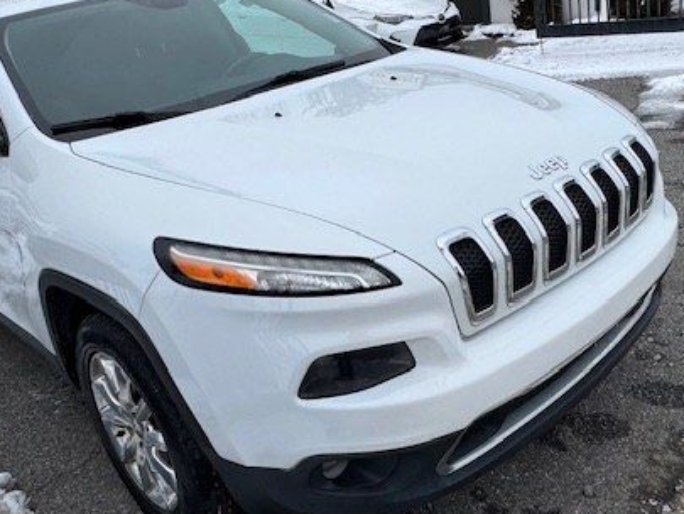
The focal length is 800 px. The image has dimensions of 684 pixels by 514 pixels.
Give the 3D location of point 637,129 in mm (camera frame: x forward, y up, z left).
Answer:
(2794, 448, -1037)

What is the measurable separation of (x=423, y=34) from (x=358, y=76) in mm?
8949

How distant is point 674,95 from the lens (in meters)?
7.32

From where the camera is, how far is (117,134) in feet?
8.41

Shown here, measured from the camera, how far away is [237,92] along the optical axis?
114 inches

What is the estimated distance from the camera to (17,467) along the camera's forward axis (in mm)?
3107

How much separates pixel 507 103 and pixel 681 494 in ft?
4.44

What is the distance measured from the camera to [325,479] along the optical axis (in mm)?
2037

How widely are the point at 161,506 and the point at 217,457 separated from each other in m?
0.55

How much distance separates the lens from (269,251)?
1.93 meters

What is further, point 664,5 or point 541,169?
point 664,5

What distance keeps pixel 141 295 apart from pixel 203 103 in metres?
0.98

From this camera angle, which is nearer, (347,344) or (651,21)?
(347,344)

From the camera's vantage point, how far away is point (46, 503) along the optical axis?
287cm

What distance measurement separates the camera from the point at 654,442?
2.74 metres

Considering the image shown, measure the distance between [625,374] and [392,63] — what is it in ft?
5.04

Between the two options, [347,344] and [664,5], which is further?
[664,5]

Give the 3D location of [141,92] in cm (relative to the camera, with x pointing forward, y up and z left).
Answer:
(284, 59, 72)

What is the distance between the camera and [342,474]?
6.74 ft

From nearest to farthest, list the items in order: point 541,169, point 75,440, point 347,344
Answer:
point 347,344
point 541,169
point 75,440

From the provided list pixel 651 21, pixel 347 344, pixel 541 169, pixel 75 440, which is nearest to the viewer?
pixel 347 344

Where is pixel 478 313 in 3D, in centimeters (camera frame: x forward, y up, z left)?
(202, -14, -35)

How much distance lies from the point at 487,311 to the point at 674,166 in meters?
3.85
